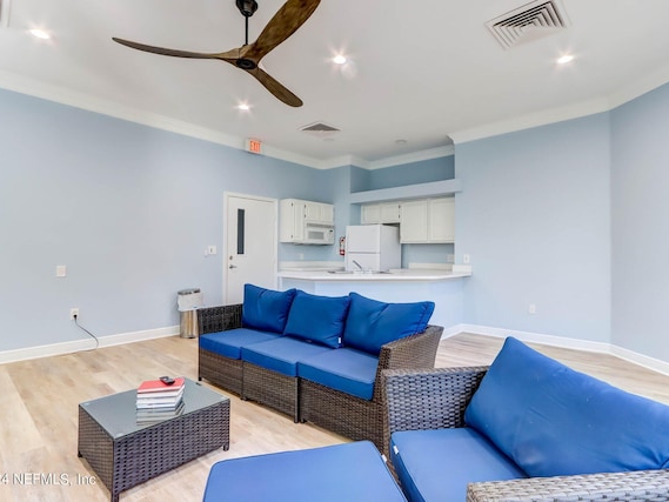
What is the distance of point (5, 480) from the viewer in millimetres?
1773

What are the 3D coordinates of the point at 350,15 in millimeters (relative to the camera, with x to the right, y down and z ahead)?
(126, -1761, 2580)

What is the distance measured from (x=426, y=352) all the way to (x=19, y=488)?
224 centimetres

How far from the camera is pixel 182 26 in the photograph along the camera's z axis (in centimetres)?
273

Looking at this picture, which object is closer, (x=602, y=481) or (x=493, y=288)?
(x=602, y=481)

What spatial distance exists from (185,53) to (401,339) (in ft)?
7.84

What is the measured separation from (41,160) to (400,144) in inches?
185

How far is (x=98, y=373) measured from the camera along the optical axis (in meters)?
3.24

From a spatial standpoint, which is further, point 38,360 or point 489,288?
point 489,288

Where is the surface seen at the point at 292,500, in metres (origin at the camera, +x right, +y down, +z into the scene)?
(-0.12, 0.73, 1.01)

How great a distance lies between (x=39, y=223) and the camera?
3730mm

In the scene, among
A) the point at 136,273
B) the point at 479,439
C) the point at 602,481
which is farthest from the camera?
the point at 136,273

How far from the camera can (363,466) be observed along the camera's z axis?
1.16 meters

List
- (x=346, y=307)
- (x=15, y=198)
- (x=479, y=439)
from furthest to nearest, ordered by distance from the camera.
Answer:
(x=15, y=198) > (x=346, y=307) > (x=479, y=439)

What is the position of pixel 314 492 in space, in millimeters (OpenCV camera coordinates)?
(-59, 730, 1045)

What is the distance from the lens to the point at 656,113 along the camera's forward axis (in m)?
3.31

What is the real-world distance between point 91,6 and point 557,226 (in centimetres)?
505

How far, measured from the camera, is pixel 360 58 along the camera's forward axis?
3.15 meters

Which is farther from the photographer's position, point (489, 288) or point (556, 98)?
point (489, 288)

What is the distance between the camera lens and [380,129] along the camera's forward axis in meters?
5.04

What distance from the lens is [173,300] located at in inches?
186

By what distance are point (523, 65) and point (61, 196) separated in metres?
4.99

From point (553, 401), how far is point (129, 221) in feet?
15.3
